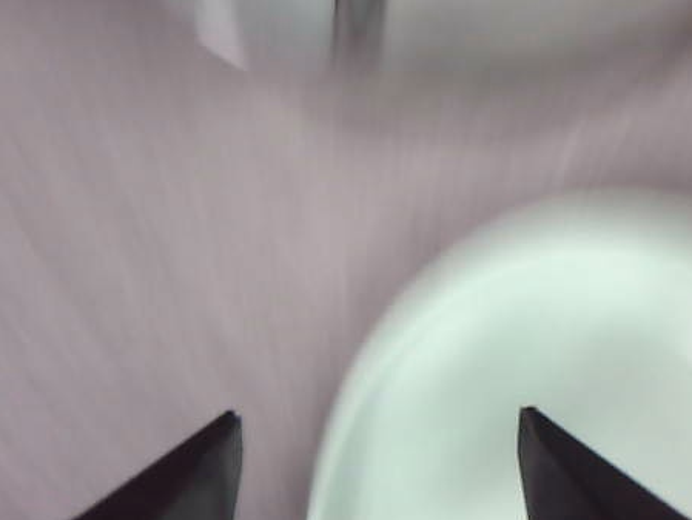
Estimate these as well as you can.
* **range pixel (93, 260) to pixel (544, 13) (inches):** 6.3
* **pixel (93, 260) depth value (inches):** 8.7
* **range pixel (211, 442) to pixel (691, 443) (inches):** 7.7
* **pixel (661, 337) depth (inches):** 9.4
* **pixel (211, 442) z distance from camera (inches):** 4.4
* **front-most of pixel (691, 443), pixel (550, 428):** pixel (550, 428)
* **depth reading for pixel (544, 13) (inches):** 8.5
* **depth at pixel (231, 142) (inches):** 8.9
